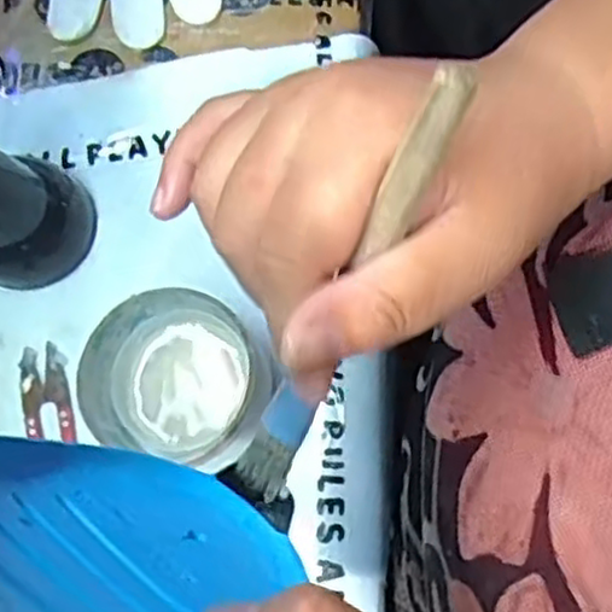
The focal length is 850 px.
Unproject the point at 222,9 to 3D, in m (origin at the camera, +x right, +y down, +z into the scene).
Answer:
(-0.049, -0.178, 0.504)

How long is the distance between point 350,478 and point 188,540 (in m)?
0.174

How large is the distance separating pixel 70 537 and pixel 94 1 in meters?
0.378

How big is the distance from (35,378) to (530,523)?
284mm

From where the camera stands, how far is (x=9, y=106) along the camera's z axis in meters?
0.497

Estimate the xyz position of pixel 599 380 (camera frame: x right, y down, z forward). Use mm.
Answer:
(91, 23, 256)

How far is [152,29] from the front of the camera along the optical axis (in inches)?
19.78

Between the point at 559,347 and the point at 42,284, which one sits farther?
the point at 42,284

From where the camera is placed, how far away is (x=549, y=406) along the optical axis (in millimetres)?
269

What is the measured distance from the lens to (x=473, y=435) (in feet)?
0.972

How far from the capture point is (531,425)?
0.897 ft

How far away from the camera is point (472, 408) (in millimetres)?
301

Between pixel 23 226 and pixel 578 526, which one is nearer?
pixel 578 526

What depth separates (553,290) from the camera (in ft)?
0.926

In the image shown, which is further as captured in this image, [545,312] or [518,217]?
[545,312]

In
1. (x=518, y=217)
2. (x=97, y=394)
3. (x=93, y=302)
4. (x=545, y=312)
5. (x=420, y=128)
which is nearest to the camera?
(x=420, y=128)

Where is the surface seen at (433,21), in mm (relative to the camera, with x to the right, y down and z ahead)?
(104, -232, 672)

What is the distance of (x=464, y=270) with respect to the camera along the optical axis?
21.6 centimetres

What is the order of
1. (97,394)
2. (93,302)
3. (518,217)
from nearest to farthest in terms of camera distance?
(518,217) → (97,394) → (93,302)

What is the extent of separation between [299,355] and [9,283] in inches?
12.02

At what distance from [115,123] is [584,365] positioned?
32.6 centimetres

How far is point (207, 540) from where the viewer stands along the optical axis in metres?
0.262

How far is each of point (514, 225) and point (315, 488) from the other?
0.796 ft
